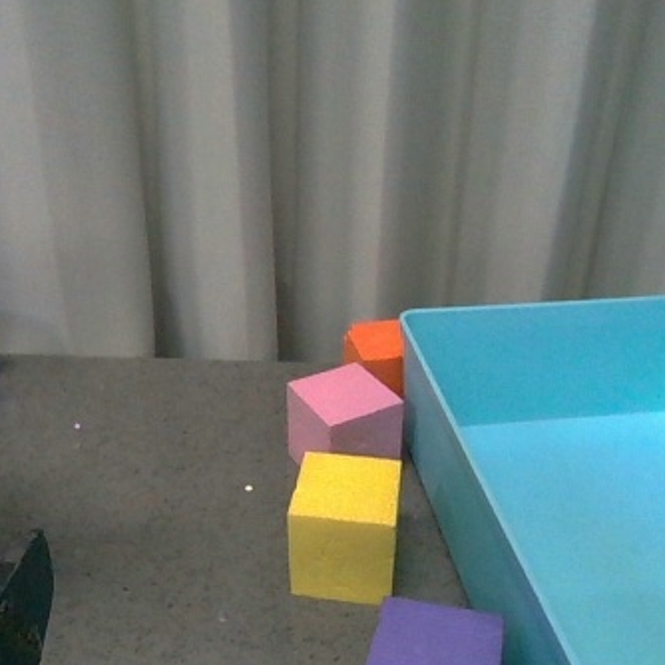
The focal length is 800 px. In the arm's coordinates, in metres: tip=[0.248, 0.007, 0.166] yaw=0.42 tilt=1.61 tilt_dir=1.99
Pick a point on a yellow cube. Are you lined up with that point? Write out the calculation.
Yellow cube: pixel (341, 522)
Spot straight below the gripper: below the image
Offset right in the image ≈ 0.009 m
Offset up in the image ≈ 0.254 m
Image right, in the arm's axes = (cos(yaw), sin(yaw)) = (cos(0.42), sin(0.42)) = (0.913, 0.408)
Image up, in the arm's axes = (-sin(yaw), cos(yaw)) = (-0.408, 0.913)
Move = offset right × image right + offset up × image up = 0.009 × (0.913, 0.408) + 0.254 × (-0.408, 0.913) = (-0.095, 0.236) m
New position = tip + move = (0.248, 0.007) + (-0.095, 0.236) = (0.153, 0.243) m
Distance to move = √((-0.095)² + 0.236²) = 0.254 m
Lined up (within 0.02 m)? 0.254 ≥ 0.02, so no
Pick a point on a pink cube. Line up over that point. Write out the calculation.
Pink cube: pixel (341, 413)
Spot straight below the gripper: below the image
Offset right in the image ≈ 0.015 m
Offset up in the image ≈ 0.360 m
Image right, in the arm's axes = (cos(yaw), sin(yaw)) = (cos(0.42), sin(0.42)) = (0.913, 0.408)
Image up, in the arm's axes = (-sin(yaw), cos(yaw)) = (-0.408, 0.913)
Move = offset right × image right + offset up × image up = 0.015 × (0.913, 0.408) + 0.360 × (-0.408, 0.913) = (-0.133, 0.335) m
New position = tip + move = (0.248, 0.007) + (-0.133, 0.335) = (0.115, 0.342) m
Distance to move = √((-0.133)² + 0.335²) = 0.360 m
Lined up to begin with (within 0.02 m)? 0.360 ≥ 0.02, so no
